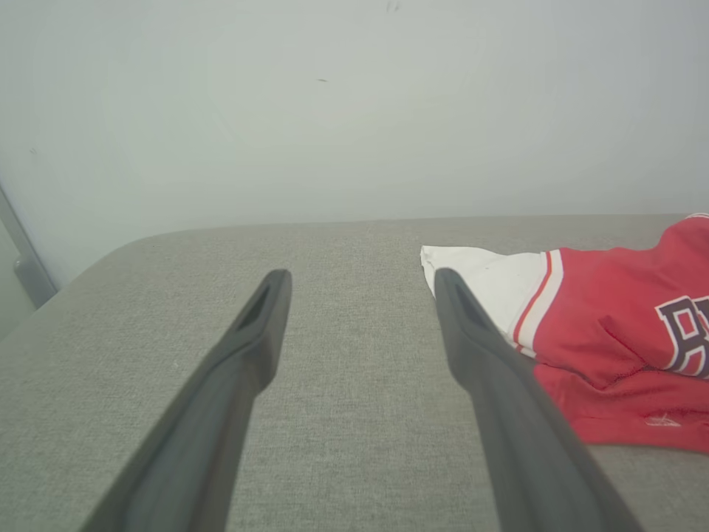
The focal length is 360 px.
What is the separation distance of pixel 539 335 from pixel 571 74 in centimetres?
48.5

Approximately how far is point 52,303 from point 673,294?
0.53 meters

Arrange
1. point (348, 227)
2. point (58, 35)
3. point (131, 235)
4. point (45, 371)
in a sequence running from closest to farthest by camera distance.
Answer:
point (45, 371)
point (348, 227)
point (58, 35)
point (131, 235)

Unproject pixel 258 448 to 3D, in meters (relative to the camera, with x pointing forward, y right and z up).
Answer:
(0.213, -0.054, -0.105)

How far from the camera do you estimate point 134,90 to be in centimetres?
55.8

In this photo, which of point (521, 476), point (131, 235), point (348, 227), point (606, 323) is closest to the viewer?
point (521, 476)

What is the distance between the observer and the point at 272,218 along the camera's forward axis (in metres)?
0.66

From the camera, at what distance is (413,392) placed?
232 mm

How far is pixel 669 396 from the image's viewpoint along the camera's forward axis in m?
0.19

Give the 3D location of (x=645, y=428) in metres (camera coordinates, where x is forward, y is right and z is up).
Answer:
(0.192, 0.164, -0.092)

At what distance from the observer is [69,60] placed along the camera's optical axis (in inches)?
21.29

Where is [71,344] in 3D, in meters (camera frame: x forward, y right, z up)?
(0.310, -0.235, -0.066)

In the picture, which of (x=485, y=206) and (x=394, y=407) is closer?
(x=394, y=407)

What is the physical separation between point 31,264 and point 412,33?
81.6 cm

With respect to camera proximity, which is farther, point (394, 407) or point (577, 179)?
point (577, 179)

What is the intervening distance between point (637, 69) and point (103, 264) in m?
0.79

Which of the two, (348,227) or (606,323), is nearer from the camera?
(606,323)

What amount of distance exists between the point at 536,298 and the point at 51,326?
1.374 ft

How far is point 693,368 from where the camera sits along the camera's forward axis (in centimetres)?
18.6

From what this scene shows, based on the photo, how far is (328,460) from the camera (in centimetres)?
20.4

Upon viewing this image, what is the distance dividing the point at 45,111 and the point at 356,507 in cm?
73.7

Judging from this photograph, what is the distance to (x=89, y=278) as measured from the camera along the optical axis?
41.2 centimetres

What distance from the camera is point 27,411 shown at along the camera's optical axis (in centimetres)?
25.4
